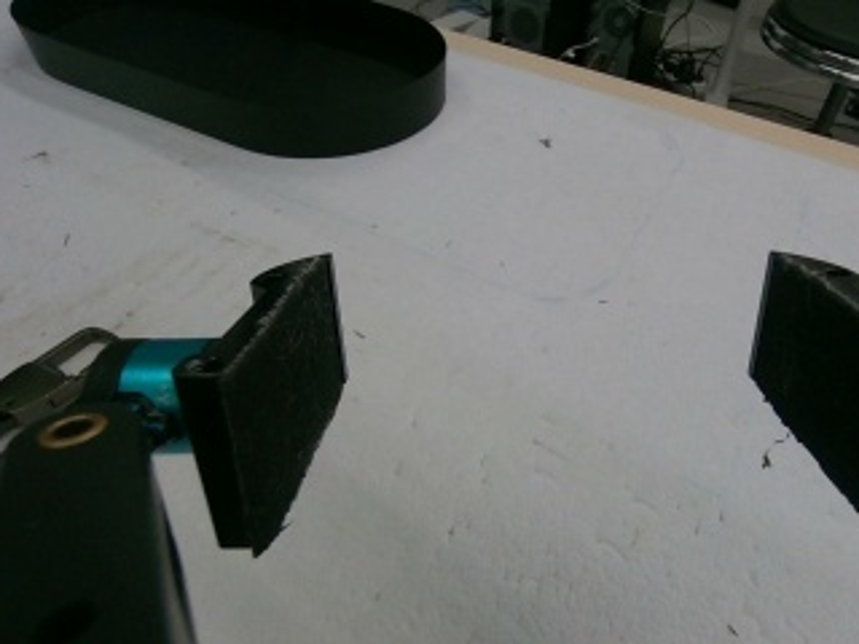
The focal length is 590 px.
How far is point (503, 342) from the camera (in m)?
0.235
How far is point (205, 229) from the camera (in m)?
0.273
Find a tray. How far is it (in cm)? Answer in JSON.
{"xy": [240, 68], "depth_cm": 38.5}
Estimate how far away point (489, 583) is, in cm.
17.0
